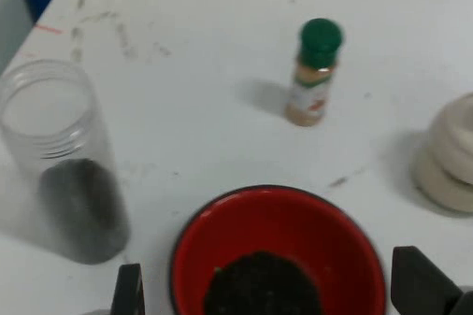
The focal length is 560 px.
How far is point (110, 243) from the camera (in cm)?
45.9
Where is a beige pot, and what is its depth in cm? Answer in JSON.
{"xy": [450, 156], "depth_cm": 43.5}
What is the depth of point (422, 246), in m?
0.474
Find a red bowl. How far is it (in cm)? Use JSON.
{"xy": [285, 269], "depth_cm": 45.4}
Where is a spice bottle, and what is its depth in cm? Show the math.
Pixel: (314, 71)
Opposite edges: (296, 69), (331, 76)
Apparent span = sqrt((331 - 296)^2 + (76 - 69)^2) = 36 px
Physical span ≈ 3.0 cm
Distance from the camera = focal length * physical span / apparent span = 560 * 3.0 / 36 = 46.7 cm
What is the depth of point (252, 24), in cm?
60.6
